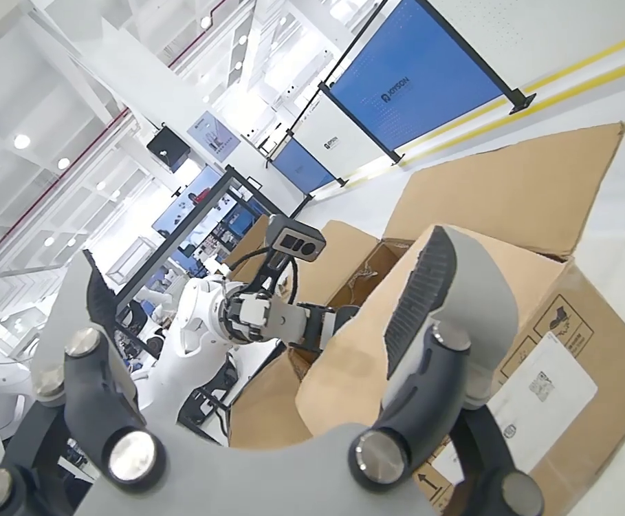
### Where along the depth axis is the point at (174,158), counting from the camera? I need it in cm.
416.7 cm

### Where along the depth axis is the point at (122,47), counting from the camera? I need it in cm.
373.2 cm

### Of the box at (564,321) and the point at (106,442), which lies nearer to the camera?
the point at (106,442)

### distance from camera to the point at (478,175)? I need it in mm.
384 mm

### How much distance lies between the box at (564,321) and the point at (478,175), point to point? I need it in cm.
17.8 cm

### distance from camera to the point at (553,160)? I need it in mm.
302 mm

